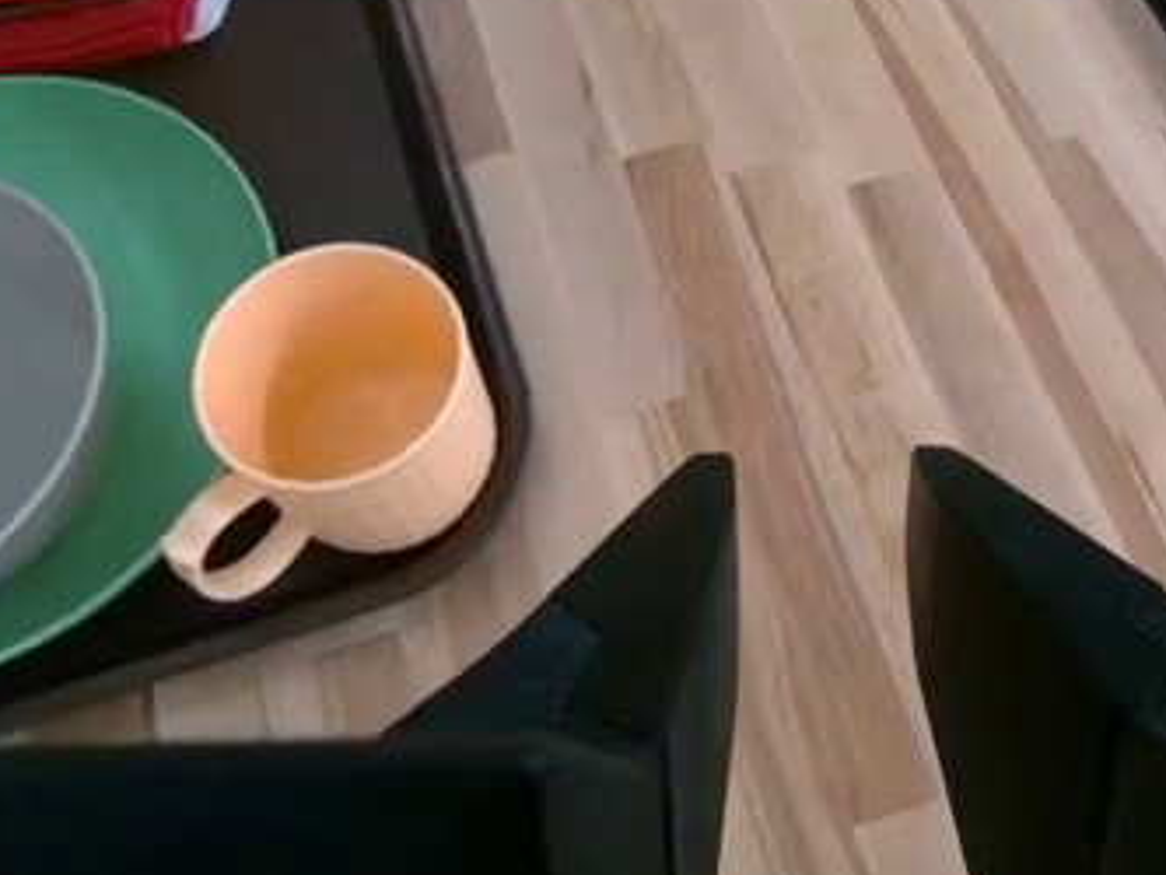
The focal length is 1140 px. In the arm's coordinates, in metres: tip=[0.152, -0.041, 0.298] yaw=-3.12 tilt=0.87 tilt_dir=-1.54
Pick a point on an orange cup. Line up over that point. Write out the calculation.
Orange cup: at (341, 379)
Going straight down, the gripper lands at: (756, 810)
Offset right in the picture ≈ -0.151 m
Offset up in the picture ≈ 0.142 m
Picture right, in the arm's axes = (cos(yaw), sin(yaw)) = (cos(-3.12), sin(-3.12)) = (-1.000, -0.022)
Picture up, in the arm's axes = (-sin(yaw), cos(yaw)) = (0.022, -1.000)
Move = offset right × picture right + offset up × picture up = -0.151 × (-1.000, -0.022) + 0.142 × (0.022, -1.000) = (0.154, -0.139) m
Target = tip + move = (0.152, -0.041) + (0.154, -0.139) = (0.306, -0.180) m
Distance to move = √(0.154² + (-0.139)²) = 0.207 m
Lined up before moving (within 0.02 m)? 0.207 ≥ 0.02, so no
